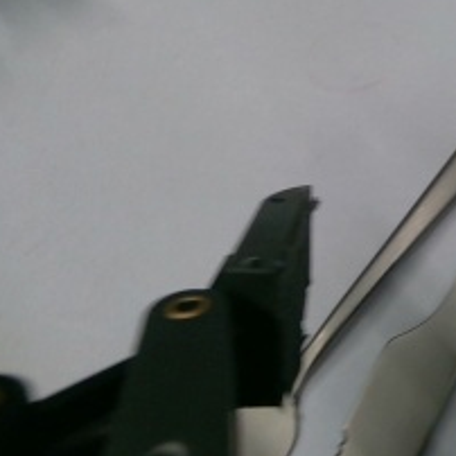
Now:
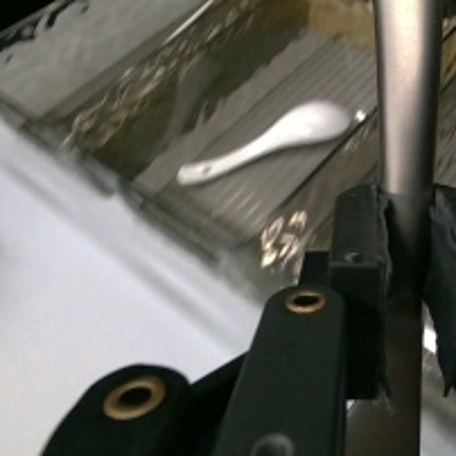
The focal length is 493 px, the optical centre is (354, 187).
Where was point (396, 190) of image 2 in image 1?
moved
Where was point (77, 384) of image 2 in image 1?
[277, 12]
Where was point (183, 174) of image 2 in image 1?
out of view
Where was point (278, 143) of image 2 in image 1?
out of view
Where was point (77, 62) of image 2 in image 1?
out of view
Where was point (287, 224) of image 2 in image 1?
out of view
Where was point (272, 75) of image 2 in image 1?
out of view
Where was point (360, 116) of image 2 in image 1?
out of view
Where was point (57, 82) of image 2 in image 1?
out of view
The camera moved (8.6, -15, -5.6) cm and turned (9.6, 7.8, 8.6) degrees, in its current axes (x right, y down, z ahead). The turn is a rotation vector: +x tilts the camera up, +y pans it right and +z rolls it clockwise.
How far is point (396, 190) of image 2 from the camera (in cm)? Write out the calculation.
In image 1: it moved, so can't triangulate
Depth ~ 8.6 cm
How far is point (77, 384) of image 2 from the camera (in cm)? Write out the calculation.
In image 1: (277, 12)
Lens distortion: small
With the camera's turn undone = (277, 12) rotated by (-9.6, -7.8, -8.6) degrees = (192, 114)
Shift in y = 114 - 384 = -270 px
Pixels from centre = 114 - 187 = -73 px
Depth = (focal length * move down - pixels from centre * move ahead) / shift = (493 * (-15) - (-73) * (-5.6)) / (-270) = (-7395 - 408.8) / (-270) = -7803.8 / (-270) = 28.9 cm
